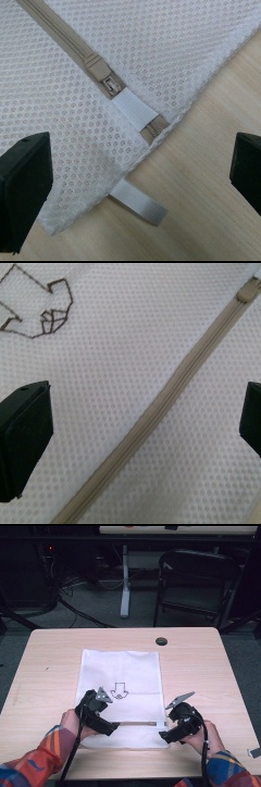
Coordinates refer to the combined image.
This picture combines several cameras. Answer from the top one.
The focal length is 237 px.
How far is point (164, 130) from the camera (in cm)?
13.5
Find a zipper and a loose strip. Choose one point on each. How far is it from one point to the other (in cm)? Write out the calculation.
Zipper: at (65, 37), depth: about 14.9 cm
Loose strip: at (138, 201), depth: about 12.9 cm
Gap across the image: about 10.7 cm
Depth gap = 14.9 - 12.9 = 2.0 cm
Straight-line distance = sqrt(gap across the image^2 + depth gap^2) = sqrt(10.7^2 + 2.0^2) = 10.9 cm
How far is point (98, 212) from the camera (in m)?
0.13
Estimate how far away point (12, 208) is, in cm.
6.3
